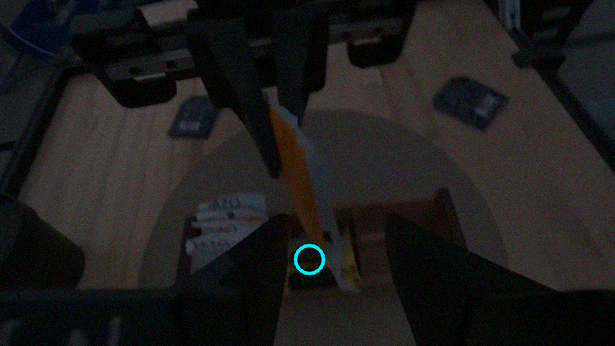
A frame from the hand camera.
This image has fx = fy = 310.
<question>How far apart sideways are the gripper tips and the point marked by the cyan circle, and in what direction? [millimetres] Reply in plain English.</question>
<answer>Best guess: 11 mm left.</answer>
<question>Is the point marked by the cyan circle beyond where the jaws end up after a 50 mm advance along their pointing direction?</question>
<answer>Yes.</answer>
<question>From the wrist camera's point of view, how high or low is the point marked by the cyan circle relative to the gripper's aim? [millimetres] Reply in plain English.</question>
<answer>Jog 96 mm down.</answer>
